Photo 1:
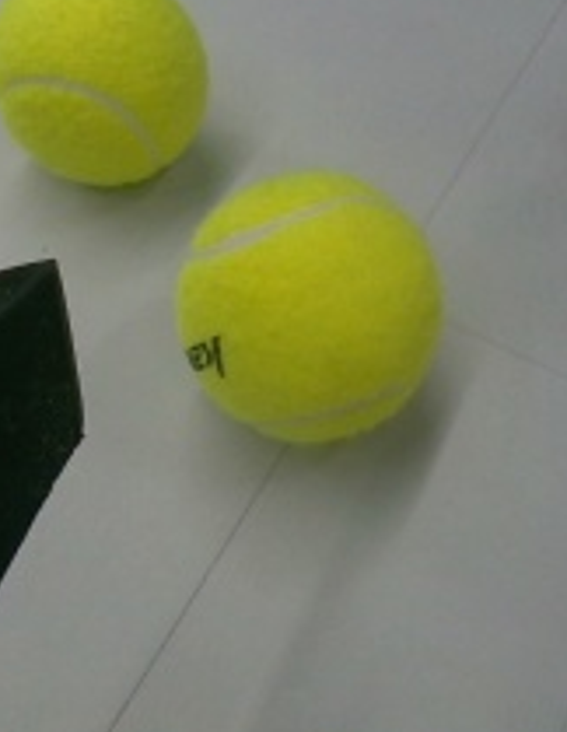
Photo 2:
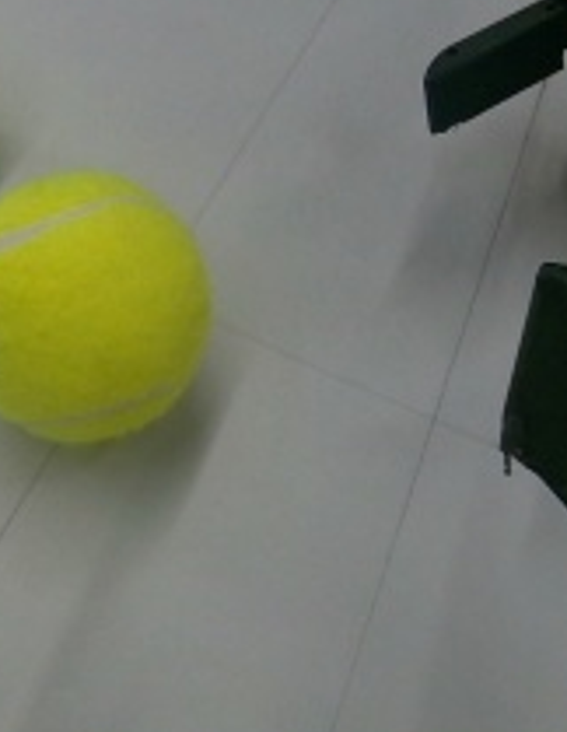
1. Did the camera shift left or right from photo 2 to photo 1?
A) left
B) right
A
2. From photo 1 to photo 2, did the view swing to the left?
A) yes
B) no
B
